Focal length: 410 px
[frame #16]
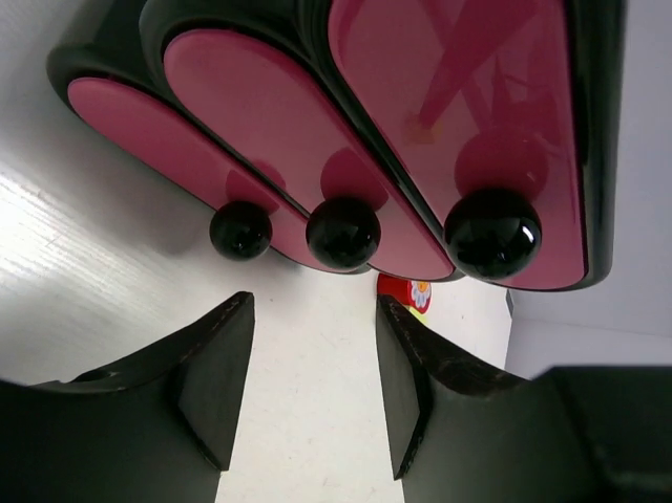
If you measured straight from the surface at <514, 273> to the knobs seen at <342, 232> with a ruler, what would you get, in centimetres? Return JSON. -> {"answer_cm": 6.3}
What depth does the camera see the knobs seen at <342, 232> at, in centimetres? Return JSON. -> {"answer_cm": 16.1}
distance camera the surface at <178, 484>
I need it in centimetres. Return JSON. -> {"answer_cm": 8.1}
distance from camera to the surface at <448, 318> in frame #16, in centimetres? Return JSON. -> {"answer_cm": 58.3}
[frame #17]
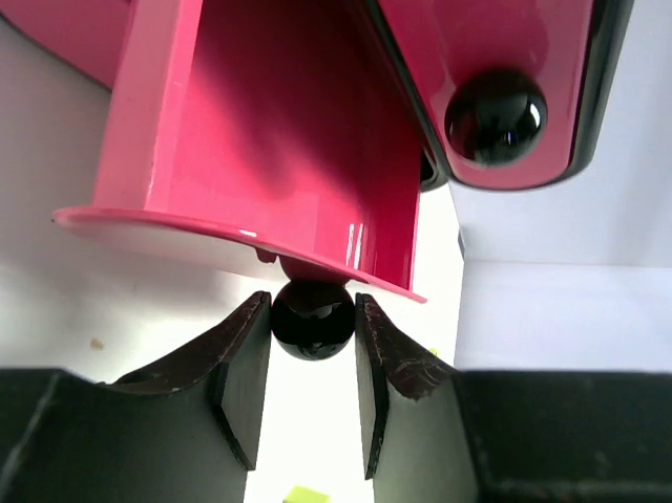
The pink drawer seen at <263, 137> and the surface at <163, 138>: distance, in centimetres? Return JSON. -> {"answer_cm": 8.2}
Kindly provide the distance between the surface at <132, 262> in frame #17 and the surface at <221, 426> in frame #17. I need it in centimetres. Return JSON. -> {"answer_cm": 13.0}
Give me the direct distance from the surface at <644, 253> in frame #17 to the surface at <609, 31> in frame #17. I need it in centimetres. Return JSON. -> {"answer_cm": 97.8}
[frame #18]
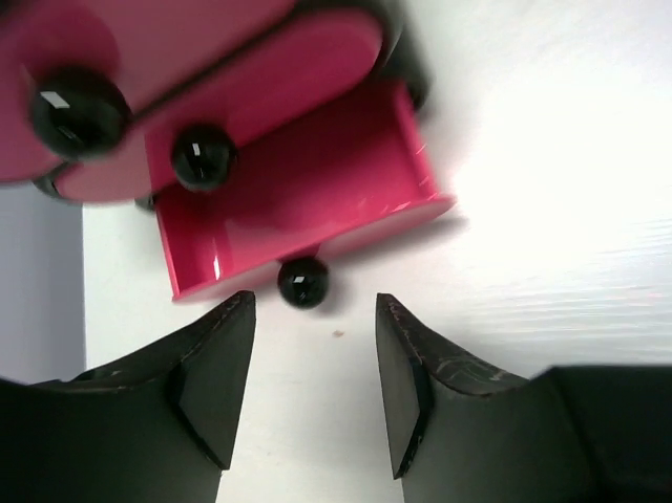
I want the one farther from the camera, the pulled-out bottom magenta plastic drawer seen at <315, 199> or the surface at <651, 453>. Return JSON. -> {"answer": "pulled-out bottom magenta plastic drawer seen at <315, 199>"}
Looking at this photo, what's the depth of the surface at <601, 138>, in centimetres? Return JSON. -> {"answer_cm": 19.9}
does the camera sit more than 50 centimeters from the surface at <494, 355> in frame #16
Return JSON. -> {"answer": true}
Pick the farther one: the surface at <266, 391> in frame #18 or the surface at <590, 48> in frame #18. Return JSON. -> {"answer": "surface at <266, 391> in frame #18"}
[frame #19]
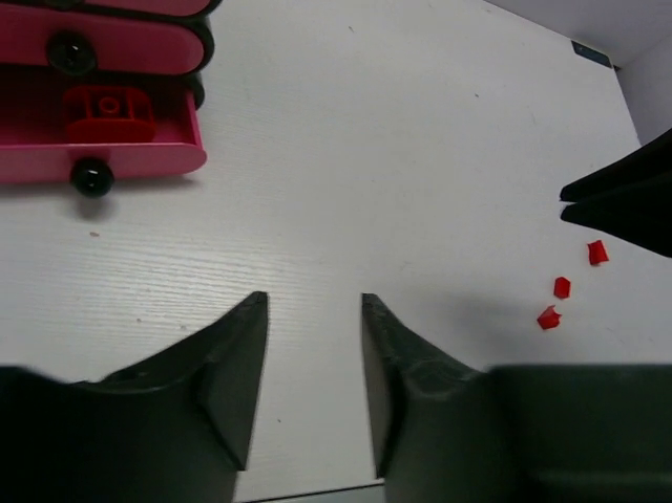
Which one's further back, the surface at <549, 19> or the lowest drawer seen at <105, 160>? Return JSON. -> {"answer": "surface at <549, 19>"}
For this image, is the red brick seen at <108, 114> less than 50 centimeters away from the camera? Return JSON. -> {"answer": true}
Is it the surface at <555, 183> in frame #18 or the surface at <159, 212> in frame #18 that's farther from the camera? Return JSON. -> {"answer": "surface at <159, 212> in frame #18"}
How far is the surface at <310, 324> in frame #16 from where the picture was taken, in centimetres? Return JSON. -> {"answer_cm": 31.1}
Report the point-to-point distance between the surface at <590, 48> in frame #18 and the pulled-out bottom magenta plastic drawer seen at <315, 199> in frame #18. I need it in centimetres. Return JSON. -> {"answer_cm": 16.4}
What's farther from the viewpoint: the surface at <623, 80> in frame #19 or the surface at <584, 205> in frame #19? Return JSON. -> {"answer": "surface at <623, 80> in frame #19"}
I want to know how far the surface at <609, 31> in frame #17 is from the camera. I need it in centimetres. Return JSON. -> {"answer_cm": 11.1}
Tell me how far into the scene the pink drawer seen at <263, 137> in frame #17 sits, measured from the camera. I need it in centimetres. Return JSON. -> {"answer_cm": 16.9}
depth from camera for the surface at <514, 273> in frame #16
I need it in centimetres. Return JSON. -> {"answer_cm": 13.5}
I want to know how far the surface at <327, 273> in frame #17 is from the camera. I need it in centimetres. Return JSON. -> {"answer_cm": 13.6}
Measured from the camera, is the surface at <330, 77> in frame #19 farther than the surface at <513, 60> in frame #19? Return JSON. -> {"answer": false}
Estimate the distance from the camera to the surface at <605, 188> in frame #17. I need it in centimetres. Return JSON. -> {"answer_cm": 72.7}
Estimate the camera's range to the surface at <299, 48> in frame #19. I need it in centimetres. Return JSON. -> {"answer_cm": 48.8}
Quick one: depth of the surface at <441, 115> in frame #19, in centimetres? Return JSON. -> {"answer_cm": 55.2}
